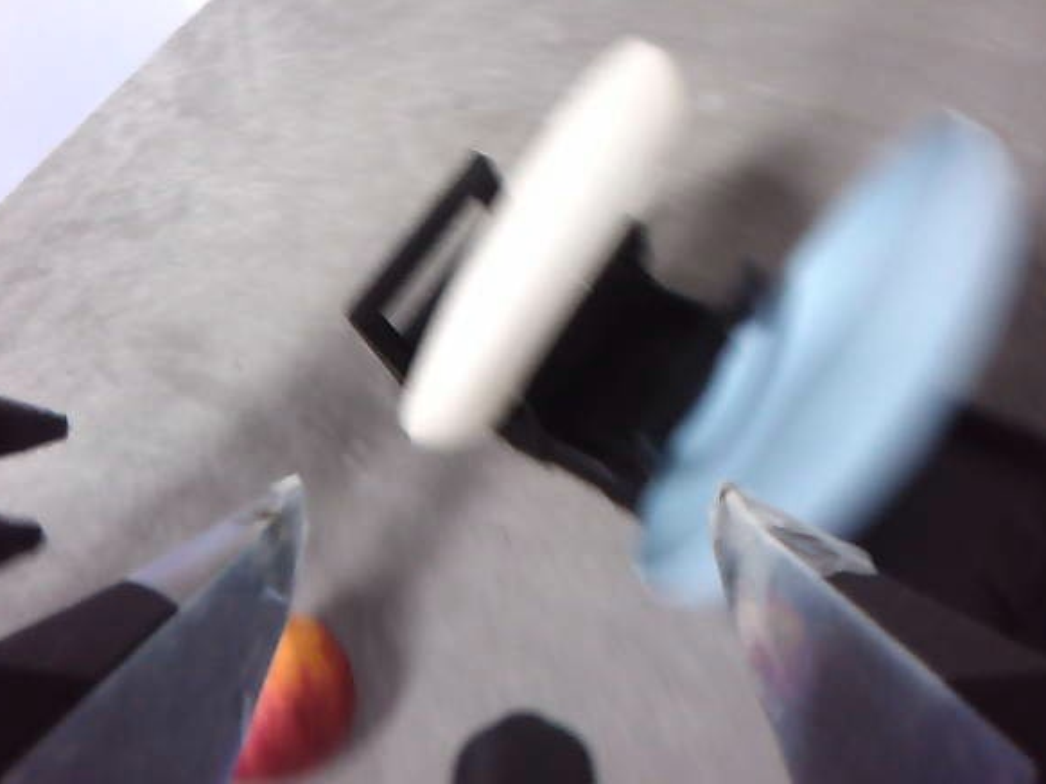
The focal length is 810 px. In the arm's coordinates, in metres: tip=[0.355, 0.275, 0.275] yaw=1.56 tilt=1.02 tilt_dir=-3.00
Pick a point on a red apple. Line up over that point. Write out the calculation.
Red apple: at (302, 704)
Spot straight below the gripper: (653, 770)
Error right in the image ≈ -0.138 m
Error up in the image ≈ 0.022 m
Image right, in the arm's axes = (cos(yaw), sin(yaw)) = (cos(1.56), sin(1.56)) = (0.011, 1.000)
Image up, in the arm's axes = (-sin(yaw), cos(yaw)) = (-1.000, 0.011)
Move = error right × image right + error up × image up = -0.138 × (0.011, 1.000) + 0.022 × (-1.000, 0.011) = (-0.024, -0.138) m
New position = tip + move = (0.355, 0.275) + (-0.024, -0.138) = (0.331, 0.137) m
Length of the move = √((-0.024)² + (-0.138)²) = 0.140 m
Lined up already (within 0.02 m)? 0.140 ≥ 0.02, so no
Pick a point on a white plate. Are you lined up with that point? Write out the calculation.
White plate: at (542, 237)
Spot straight below the gripper: (653, 770)
Error right in the image ≈ -0.006 m
Error up in the image ≈ 0.132 m
Image right, in the arm's axes = (cos(yaw), sin(yaw)) = (cos(1.56), sin(1.56)) = (0.011, 1.000)
Image up, in the arm's axes = (-sin(yaw), cos(yaw)) = (-1.000, 0.011)
Move = error right × image right + error up × image up = -0.006 × (0.011, 1.000) + 0.132 × (-1.000, 0.011) = (-0.132, -0.005) m
New position = tip + move = (0.355, 0.275) + (-0.132, -0.005) = (0.223, 0.270) m
Length of the move = √((-0.132)² + (-0.005)²) = 0.132 m
Lined up (within 0.02 m)? 0.132 ≥ 0.02, so no
